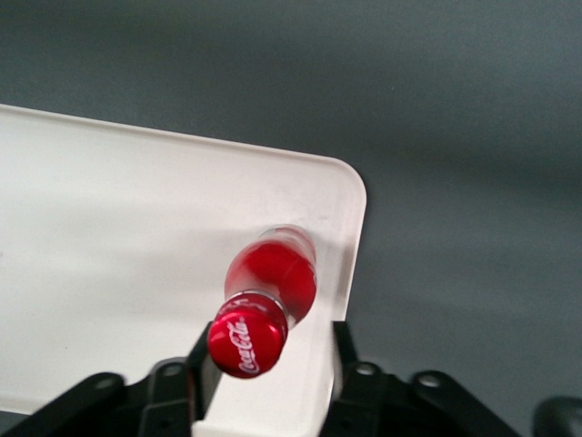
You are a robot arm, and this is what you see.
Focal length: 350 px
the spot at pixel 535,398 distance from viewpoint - 12.7 in
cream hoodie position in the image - No cream hoodie in this image
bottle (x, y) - 272,273
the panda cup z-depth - No panda cup in view
